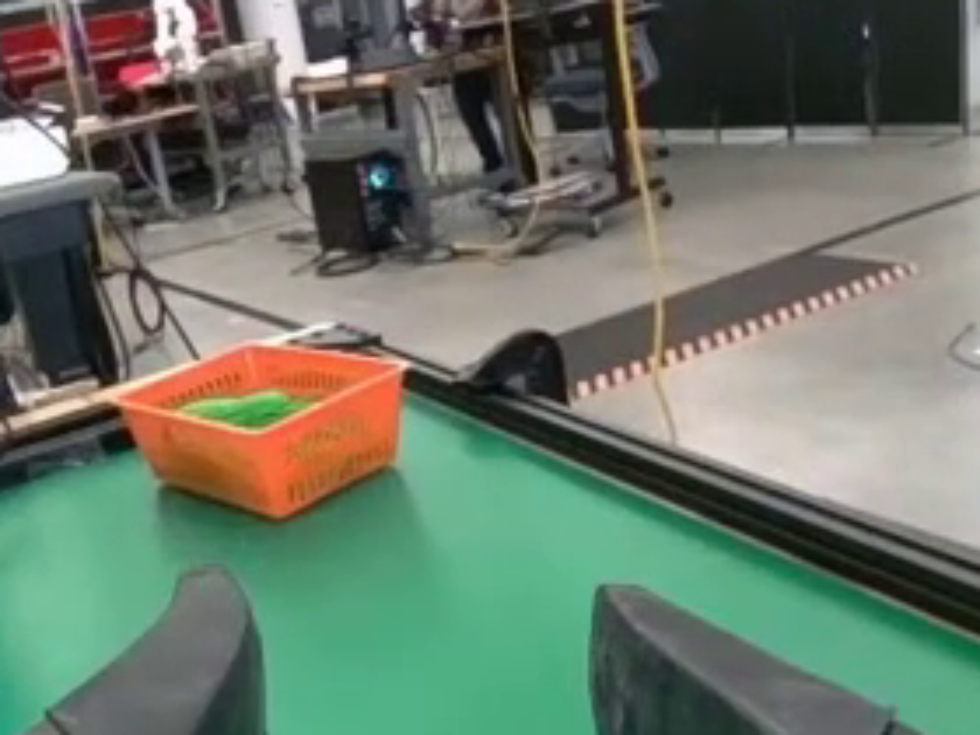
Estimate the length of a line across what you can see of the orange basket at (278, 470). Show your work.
Actual size ≈ 15.9 cm
Opposite edges: (131, 432), (397, 432)
Size in the image = 397 - 131 = 266 px
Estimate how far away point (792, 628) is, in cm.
42.3
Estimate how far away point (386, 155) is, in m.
5.137
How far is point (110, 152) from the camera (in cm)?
579.0
